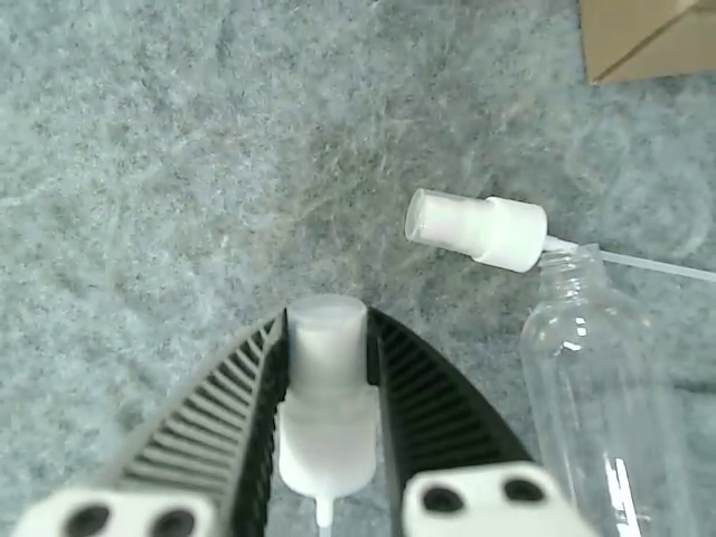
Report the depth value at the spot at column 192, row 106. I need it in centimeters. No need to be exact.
Somewhere near 19 cm.

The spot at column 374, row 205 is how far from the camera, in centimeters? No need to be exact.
Its depth is about 18 cm.

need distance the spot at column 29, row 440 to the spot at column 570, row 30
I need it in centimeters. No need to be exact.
Around 25 cm.

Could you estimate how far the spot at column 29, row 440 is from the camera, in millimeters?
184 mm or so.

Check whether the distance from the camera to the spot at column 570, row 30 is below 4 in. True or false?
false

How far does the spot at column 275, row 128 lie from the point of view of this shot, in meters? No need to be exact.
The depth is 0.19 m.

